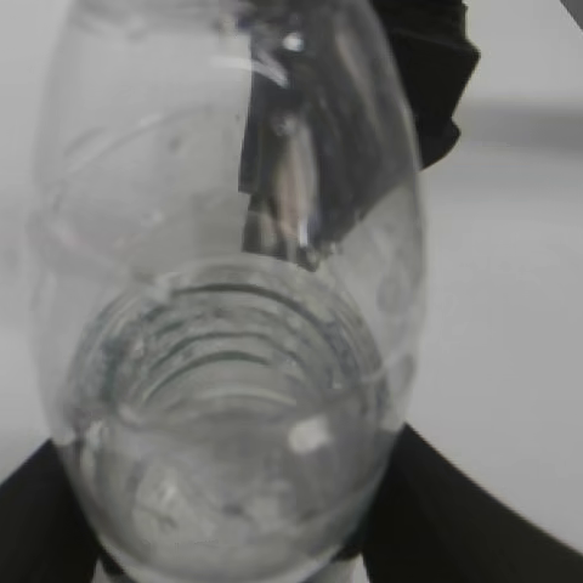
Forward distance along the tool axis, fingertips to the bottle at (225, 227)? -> 160 mm.
